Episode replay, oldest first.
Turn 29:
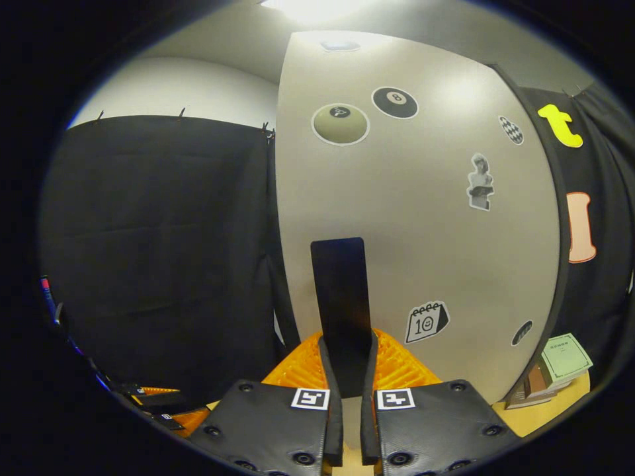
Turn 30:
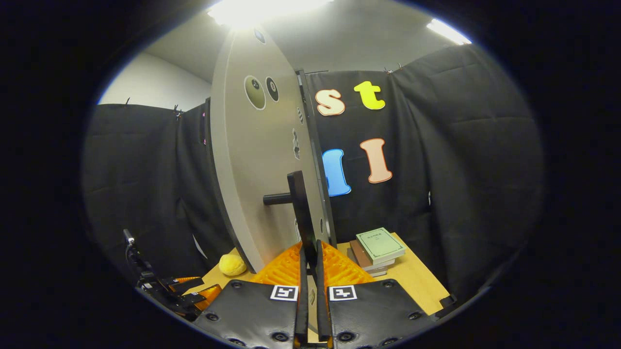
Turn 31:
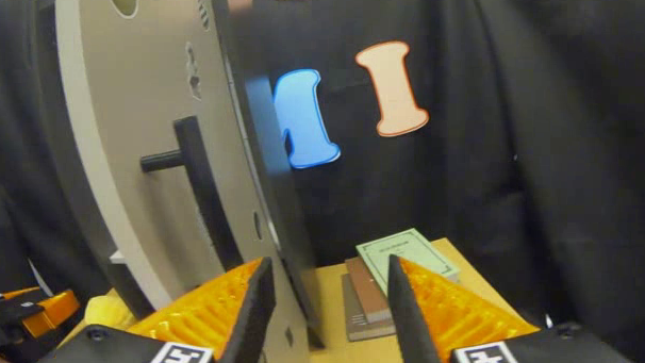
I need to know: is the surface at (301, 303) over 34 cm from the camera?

Yes.

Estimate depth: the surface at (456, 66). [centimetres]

91.4

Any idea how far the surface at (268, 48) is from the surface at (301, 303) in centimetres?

75.0

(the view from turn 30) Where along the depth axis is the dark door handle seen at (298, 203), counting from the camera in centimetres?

11.5

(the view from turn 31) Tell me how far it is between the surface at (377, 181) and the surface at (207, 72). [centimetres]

77.5

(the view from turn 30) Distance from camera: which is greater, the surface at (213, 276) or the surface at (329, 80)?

surface at (329, 80)

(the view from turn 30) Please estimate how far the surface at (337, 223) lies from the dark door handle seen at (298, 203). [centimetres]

90.7

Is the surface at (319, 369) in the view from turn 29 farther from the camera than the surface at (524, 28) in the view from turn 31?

No.

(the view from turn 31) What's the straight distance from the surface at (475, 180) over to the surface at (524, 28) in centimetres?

53.9

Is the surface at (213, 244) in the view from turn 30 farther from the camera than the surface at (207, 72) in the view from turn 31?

Yes.

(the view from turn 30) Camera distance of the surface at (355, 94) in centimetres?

91.1

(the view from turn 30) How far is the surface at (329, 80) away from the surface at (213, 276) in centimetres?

158.0

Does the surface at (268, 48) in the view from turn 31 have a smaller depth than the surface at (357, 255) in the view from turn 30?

No.

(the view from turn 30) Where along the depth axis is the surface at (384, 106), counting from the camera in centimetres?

91.8

